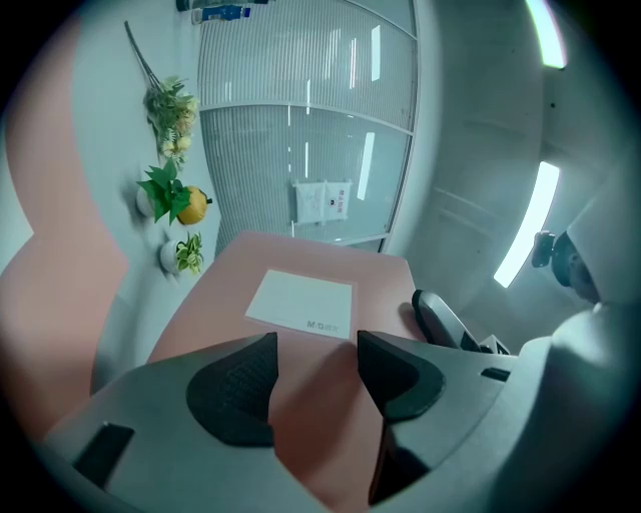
In this image, is the spot at x=406, y=245 over 5 m away from the camera? (yes/no) Answer: no
i need the depth for the spot at x=423, y=279
Give it in m. Answer: Close to 2.17 m.
Now find how far the spot at x=431, y=152 is from the spot at x=359, y=309. Give it in m. Answer: That's roughly 2.07 m.
How far from the camera would you say the spot at x=359, y=309 is (m)? Answer: The camera is 0.13 m from the spot at x=359, y=309.
What's the distance to the spot at x=238, y=223 from the camera position (m)? Answer: It's 1.03 m away.
